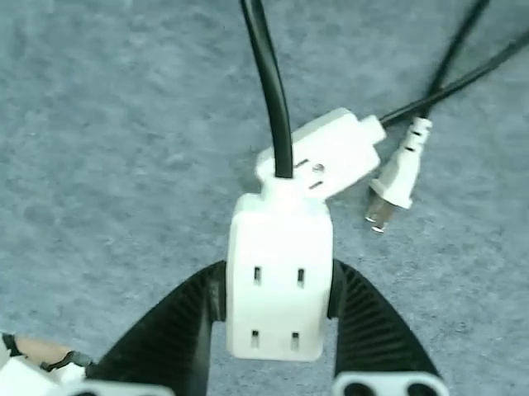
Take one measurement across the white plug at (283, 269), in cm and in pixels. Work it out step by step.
Real size ≈ 3.2 cm
Endpoints: (226, 267), (331, 271)
Apparent size = √((331 - 226)² + (271 - 267)²) = 105 px
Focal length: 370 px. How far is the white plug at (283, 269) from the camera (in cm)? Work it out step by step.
Distance from the camera = focal length × real size / apparent size = 370 × 3.2 / 105 = 11.3 cm
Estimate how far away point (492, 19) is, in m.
0.16
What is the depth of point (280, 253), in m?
0.11
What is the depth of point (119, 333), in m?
0.24
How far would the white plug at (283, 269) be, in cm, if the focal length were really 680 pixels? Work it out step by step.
Distance from the camera = focal length × real size / apparent size = 680 × 3.2 / 105 = 20.7 cm
